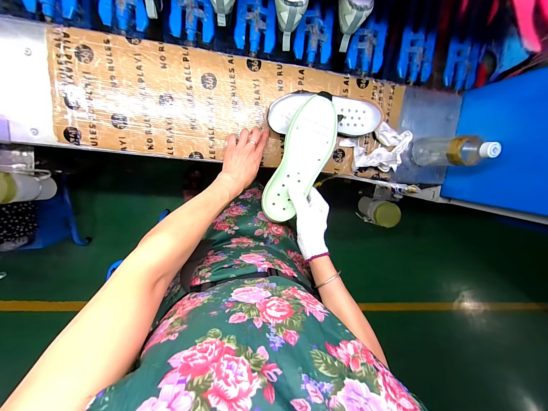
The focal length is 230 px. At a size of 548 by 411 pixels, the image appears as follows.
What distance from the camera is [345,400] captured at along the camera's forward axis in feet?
0.557

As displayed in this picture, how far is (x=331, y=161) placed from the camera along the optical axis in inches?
23.28

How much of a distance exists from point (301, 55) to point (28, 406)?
2.260ft

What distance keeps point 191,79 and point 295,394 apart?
56.5 cm

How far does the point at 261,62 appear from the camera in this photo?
0.519m

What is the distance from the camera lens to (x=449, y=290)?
1453mm

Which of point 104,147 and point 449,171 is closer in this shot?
point 104,147

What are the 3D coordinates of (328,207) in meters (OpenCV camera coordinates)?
(0.109, 0.005, 0.471)

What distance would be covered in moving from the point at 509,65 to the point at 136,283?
87.7 cm

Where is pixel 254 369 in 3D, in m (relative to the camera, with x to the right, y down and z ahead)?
(-0.014, 0.118, 0.167)

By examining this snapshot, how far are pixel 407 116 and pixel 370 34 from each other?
21.8 centimetres

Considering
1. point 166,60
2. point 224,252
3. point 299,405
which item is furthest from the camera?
point 166,60

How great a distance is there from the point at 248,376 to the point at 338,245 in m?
1.521

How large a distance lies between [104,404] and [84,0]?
93.3 centimetres

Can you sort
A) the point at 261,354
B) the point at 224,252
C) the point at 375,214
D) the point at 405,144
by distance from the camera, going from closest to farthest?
1. the point at 261,354
2. the point at 224,252
3. the point at 405,144
4. the point at 375,214

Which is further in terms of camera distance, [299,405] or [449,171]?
[449,171]

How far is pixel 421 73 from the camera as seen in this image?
0.609 metres

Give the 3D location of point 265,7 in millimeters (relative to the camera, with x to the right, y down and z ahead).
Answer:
(-19, -456, 538)

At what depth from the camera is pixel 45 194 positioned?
60.6 cm

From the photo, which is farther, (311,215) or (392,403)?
(311,215)

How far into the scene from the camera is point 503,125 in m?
0.552

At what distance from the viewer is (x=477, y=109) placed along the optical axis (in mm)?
601

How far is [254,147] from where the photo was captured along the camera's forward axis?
0.505 metres
